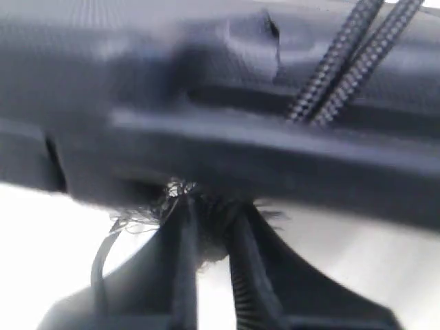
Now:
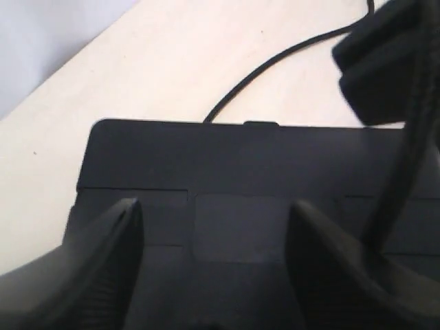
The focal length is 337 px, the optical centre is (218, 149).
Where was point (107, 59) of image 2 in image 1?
out of view
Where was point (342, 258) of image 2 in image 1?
on the gripper
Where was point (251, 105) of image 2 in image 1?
out of view
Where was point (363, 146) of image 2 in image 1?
out of view
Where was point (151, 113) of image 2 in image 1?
out of view
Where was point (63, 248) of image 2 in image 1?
on the gripper
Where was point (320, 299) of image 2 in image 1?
on the gripper
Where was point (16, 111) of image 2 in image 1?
out of view
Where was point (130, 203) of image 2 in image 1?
on the gripper
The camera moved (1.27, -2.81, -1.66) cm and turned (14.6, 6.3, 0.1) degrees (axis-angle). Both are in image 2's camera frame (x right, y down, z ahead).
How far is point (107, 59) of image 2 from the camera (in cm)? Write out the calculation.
Match in image 1: out of view, so can't triangulate
Depth ≈ 39.6 cm
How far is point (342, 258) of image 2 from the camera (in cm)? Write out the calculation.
Match in image 1: it moves with the camera, so can't triangulate
Depth ≈ 7.9 cm
